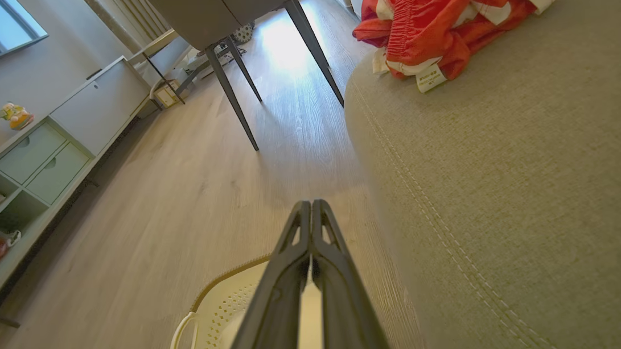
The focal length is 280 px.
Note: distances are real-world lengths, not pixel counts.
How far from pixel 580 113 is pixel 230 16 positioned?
2.896ft

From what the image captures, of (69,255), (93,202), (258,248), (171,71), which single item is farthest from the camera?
(171,71)

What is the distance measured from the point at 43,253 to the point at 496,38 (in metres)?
2.060

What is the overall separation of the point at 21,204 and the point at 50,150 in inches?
11.84

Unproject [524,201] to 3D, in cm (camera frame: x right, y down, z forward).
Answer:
(13.2, 1.7, 17.2)

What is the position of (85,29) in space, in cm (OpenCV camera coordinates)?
(-200.3, -129.1, 235.4)

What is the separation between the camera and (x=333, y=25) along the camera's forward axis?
1856mm

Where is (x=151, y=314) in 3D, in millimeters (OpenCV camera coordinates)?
(-431, 379, 763)

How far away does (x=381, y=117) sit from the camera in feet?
1.036

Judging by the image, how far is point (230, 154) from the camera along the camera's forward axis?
4.001ft

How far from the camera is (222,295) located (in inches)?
20.47

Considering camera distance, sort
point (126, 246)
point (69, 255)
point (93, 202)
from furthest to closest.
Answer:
point (93, 202) → point (69, 255) → point (126, 246)

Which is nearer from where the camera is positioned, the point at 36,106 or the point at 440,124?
the point at 440,124

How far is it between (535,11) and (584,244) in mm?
235

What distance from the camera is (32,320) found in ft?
3.408

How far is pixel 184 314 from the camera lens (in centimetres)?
70.8

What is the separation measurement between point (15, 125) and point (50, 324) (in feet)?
4.100

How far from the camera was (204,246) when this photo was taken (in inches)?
33.77

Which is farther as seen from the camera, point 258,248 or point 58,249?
point 58,249

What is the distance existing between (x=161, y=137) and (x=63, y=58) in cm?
110.6

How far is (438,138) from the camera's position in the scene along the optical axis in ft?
0.791

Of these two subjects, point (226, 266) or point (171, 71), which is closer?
point (226, 266)

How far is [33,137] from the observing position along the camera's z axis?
1.350 metres
